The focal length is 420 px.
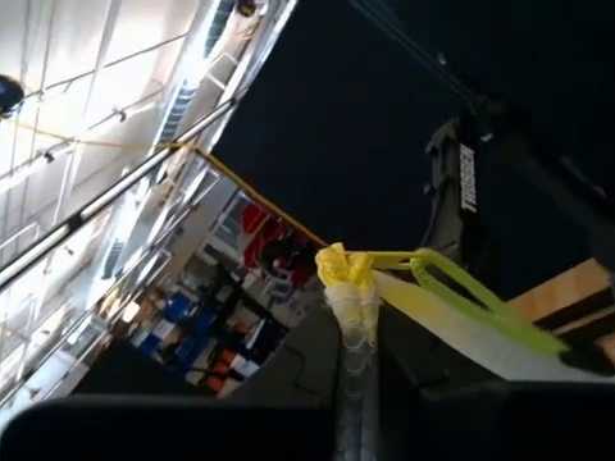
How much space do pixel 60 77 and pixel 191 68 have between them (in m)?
1.359

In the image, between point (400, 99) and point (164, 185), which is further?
point (164, 185)

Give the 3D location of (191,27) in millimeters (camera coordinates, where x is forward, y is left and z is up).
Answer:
(3944, 1104, 1931)

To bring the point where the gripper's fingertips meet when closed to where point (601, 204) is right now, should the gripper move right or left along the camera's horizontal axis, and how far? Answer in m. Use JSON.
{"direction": "right", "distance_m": 0.375}

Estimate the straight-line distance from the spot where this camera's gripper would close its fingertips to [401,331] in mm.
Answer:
33

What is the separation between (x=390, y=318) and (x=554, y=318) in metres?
0.845

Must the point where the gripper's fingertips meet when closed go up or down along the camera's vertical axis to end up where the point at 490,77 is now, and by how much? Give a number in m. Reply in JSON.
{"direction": "up", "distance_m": 0.295}

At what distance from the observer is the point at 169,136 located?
4574mm

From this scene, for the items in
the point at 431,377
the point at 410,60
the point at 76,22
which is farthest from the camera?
the point at 76,22

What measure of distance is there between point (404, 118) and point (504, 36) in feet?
0.720

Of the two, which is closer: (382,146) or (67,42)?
(382,146)

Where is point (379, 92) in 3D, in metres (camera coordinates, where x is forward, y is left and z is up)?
(0.825, -0.144, 0.274)

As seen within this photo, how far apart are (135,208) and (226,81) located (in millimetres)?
1770

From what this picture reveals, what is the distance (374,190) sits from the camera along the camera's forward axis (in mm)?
933

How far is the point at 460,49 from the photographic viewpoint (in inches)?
29.01

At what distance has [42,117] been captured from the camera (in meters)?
3.102

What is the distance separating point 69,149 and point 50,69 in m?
0.896

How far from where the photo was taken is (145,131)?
4.505m

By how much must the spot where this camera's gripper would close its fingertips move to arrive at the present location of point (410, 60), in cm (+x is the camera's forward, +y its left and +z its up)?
(66.7, -18.2, 33.8)

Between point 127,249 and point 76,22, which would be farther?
point 127,249

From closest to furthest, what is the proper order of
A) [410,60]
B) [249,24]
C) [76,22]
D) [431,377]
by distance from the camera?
[431,377], [410,60], [76,22], [249,24]

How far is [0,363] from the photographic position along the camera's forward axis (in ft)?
14.572

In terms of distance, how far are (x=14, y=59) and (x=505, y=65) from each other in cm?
295.5

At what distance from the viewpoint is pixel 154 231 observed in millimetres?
4806

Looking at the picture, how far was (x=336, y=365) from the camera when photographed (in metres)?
0.066

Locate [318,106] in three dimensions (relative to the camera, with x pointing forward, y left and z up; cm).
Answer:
(88.4, -2.3, 26.2)

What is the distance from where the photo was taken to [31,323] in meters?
4.553
